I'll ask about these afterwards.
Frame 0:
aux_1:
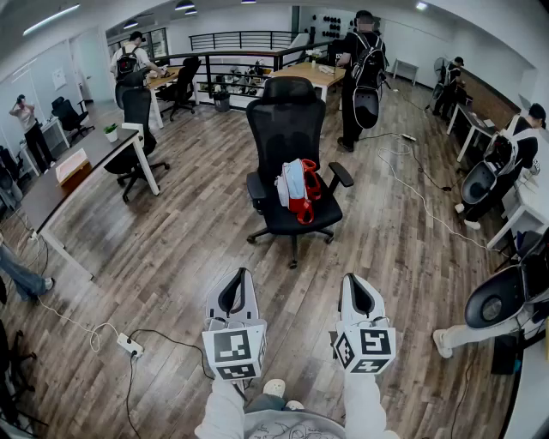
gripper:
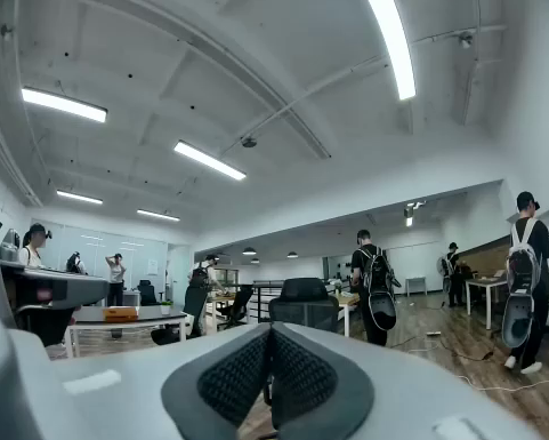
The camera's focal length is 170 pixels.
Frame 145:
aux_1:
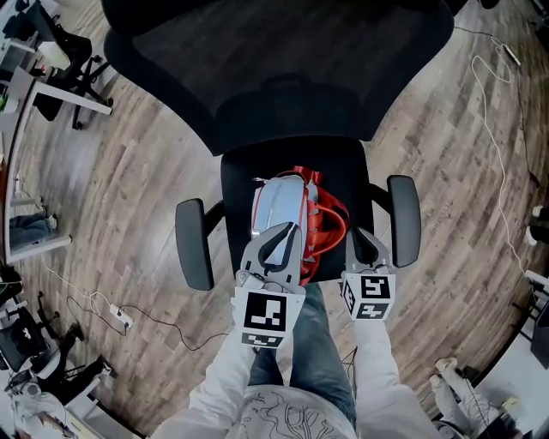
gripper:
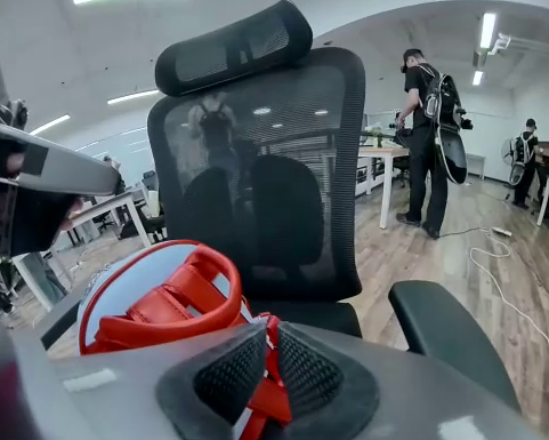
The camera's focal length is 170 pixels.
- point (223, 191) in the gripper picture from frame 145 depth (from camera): 1.2 feet
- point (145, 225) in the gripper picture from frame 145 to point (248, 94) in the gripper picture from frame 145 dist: 4.8 feet
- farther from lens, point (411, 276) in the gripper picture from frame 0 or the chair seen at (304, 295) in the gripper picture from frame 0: point (411, 276) in the gripper picture from frame 0
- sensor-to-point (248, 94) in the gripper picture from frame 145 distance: 1.1 feet
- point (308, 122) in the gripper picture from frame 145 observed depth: 1.0 feet
